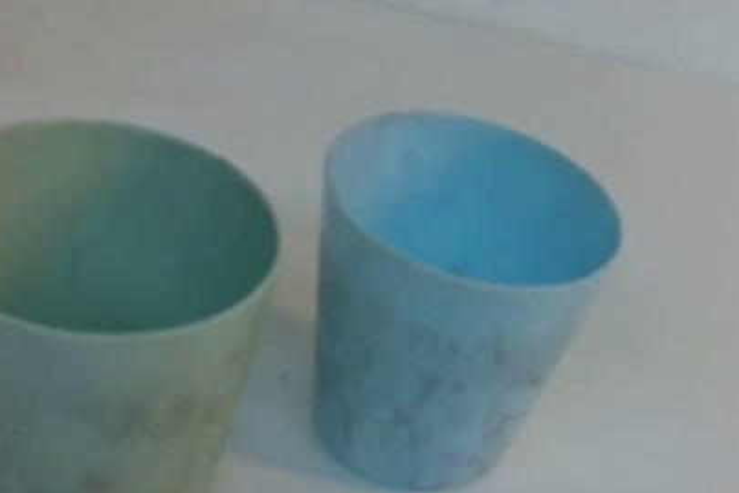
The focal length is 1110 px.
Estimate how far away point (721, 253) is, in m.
0.46
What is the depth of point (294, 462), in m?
0.32
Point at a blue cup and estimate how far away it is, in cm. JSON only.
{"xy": [457, 295], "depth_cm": 25.8}
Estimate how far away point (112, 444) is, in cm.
24.2
